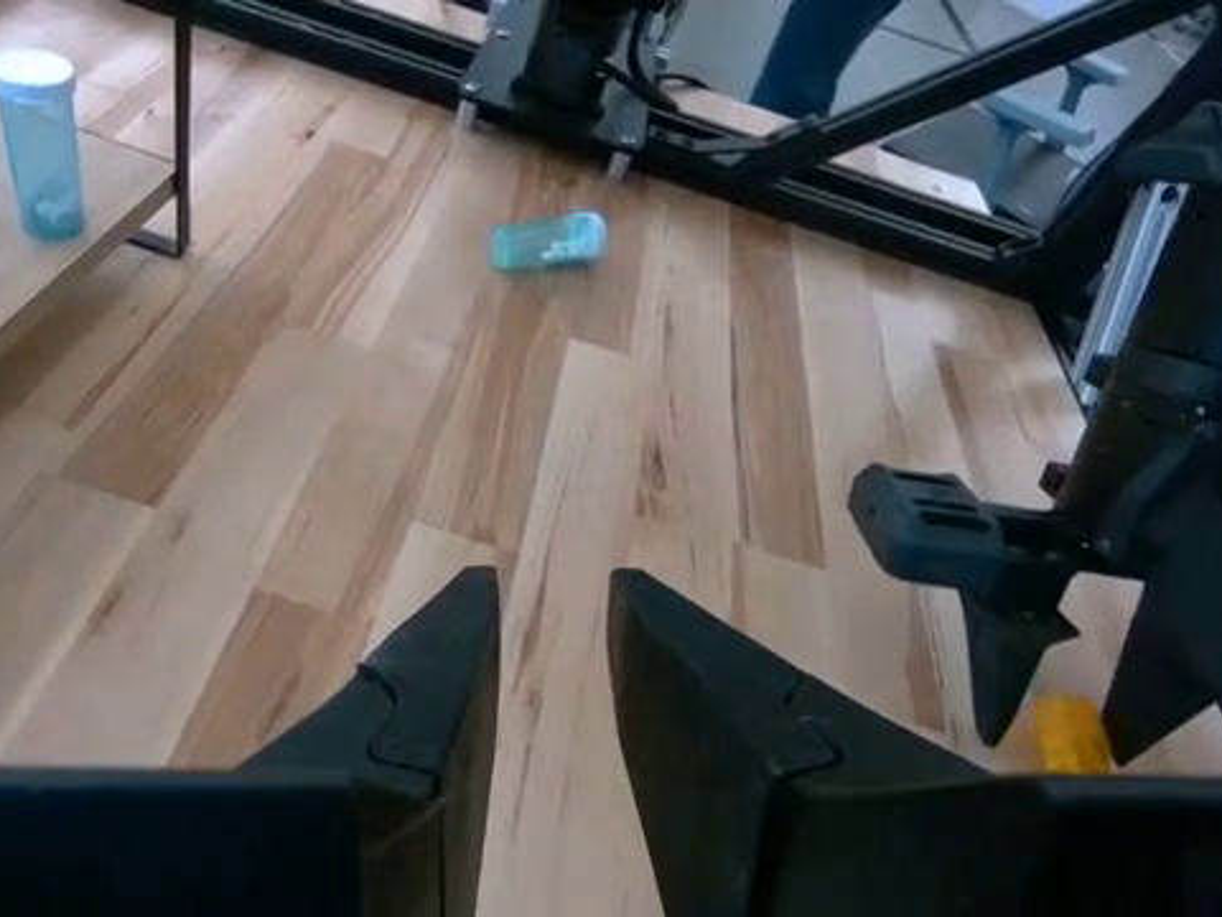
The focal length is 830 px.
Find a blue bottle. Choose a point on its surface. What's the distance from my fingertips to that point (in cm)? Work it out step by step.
Where the fingertips would meet: at (568, 609), depth ≈ 11.0 cm
Blue bottle: at (31, 75), depth ≈ 27.1 cm
Ahead = object depth − fingertip depth = 27.1 − 11.0 = 16.1 cm
Right of the fingertips ≈ -16.3 cm
Down from the fingertips ≈ -14.8 cm
Total distance = √(ahead² + right² + down²) = √(16.1² + (-16.3)² + (-14.8)²) = 27.3 cm
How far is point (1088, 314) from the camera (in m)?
0.546
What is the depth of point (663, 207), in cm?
53.7
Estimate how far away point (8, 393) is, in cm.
31.3
